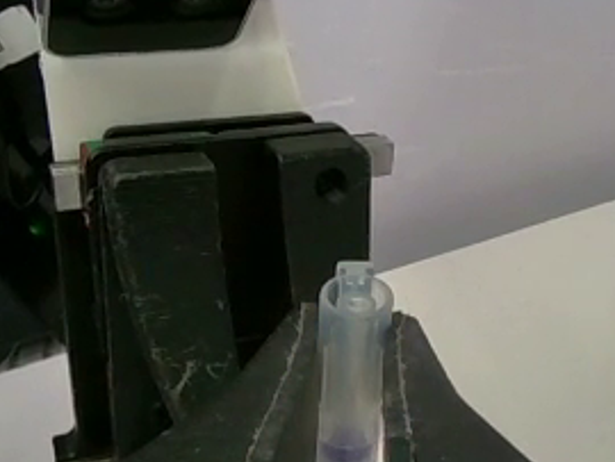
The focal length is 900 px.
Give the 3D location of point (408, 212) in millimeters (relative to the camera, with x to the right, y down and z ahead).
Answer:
(91, -16, 791)

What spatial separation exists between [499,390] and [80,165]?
1.516 feet

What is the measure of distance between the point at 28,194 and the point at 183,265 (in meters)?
0.117

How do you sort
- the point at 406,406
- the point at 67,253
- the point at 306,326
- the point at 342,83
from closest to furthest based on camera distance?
the point at 406,406 < the point at 306,326 < the point at 67,253 < the point at 342,83

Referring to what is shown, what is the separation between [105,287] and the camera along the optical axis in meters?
0.186

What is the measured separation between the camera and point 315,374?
0.126m

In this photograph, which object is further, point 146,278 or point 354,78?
point 354,78

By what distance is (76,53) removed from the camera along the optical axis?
0.195 m

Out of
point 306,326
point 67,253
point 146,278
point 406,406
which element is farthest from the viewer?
point 67,253

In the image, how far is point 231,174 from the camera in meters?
0.196

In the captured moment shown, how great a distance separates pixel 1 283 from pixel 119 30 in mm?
116

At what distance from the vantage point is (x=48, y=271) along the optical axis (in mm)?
291

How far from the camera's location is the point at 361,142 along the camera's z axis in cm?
21.2

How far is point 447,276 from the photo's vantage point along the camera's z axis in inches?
27.96

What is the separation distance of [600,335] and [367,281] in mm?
518

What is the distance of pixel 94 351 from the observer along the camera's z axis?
0.213 meters

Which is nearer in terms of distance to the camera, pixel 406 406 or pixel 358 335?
pixel 406 406

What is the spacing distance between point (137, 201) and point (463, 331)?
1.664ft

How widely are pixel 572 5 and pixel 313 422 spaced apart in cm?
66.3

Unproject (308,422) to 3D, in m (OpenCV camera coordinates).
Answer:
(0.000, 0.025, 0.119)

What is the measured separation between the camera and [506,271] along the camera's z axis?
0.697 metres

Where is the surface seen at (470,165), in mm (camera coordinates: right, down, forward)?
(144, -58, 777)
